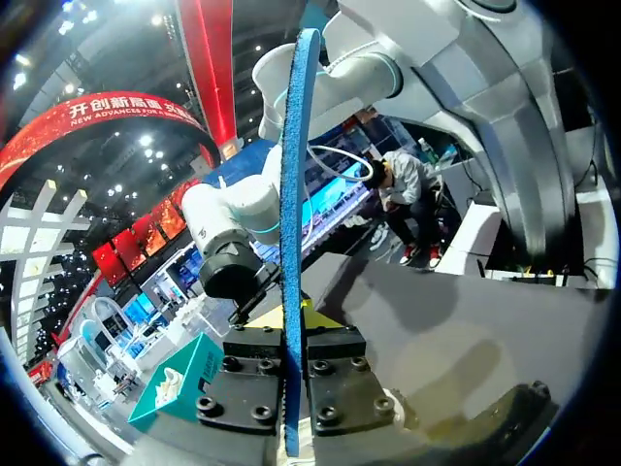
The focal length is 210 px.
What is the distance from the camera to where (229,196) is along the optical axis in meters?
0.420

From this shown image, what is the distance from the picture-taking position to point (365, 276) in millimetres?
581

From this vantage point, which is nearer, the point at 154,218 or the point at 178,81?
the point at 178,81

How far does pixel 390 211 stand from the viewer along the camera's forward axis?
1.491 m

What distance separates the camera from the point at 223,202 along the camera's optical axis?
1.274 feet

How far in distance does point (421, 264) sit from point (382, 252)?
653mm

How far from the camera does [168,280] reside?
5.354 m

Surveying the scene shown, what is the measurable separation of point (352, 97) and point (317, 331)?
1.246 ft

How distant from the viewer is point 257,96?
5.437 m

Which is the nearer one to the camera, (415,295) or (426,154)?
(415,295)

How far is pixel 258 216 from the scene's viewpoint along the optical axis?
424 mm

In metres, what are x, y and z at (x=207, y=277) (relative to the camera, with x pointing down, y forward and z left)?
(0.058, 0.242, 0.125)

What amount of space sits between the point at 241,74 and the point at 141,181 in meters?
4.250

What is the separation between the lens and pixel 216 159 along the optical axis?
5827 mm

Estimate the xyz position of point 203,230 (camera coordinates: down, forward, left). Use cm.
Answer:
(-0.3, 32.8, 17.4)

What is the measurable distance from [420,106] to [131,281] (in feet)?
24.621

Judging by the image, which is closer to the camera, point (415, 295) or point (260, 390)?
point (260, 390)
